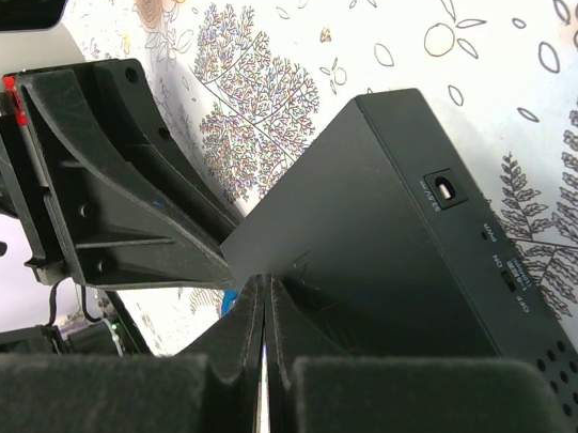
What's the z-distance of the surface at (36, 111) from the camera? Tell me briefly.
0.166 metres, roughly.

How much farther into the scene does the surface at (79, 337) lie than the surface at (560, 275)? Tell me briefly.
Around 0.362 metres deeper.

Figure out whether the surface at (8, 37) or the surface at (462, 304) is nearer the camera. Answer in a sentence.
The surface at (462, 304) is closest.

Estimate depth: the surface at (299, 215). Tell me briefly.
About 0.130 metres.

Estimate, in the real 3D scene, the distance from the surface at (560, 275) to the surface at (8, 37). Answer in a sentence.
My estimate is 0.221 metres.

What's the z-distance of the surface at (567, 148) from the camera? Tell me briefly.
Maybe 0.092 metres.

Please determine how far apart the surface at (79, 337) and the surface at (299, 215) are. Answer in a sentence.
The distance is about 0.433 metres.

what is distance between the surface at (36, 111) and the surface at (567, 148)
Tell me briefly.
About 0.181 metres, straight-line.

